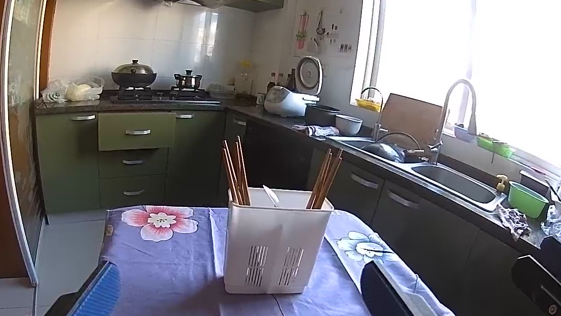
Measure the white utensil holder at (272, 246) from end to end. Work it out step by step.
Physical span ≈ 16.5 cm
Edges: (274, 293), (281, 189)
Span in the image = √((281 - 274)² + (293 - 189)²) = 104 px
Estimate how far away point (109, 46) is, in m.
1.928
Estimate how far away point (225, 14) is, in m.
2.277
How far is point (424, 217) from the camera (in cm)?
82.4
